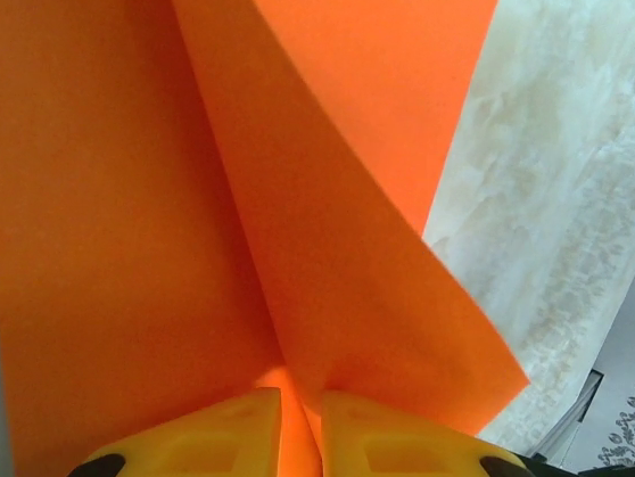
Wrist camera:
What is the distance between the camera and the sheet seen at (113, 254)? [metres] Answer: 0.06 metres
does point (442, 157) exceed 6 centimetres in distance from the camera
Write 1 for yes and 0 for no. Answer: 1
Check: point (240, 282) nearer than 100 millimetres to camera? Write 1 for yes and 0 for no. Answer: 1
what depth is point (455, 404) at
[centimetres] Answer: 10 centimetres
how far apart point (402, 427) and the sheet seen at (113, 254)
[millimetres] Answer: 52 millimetres
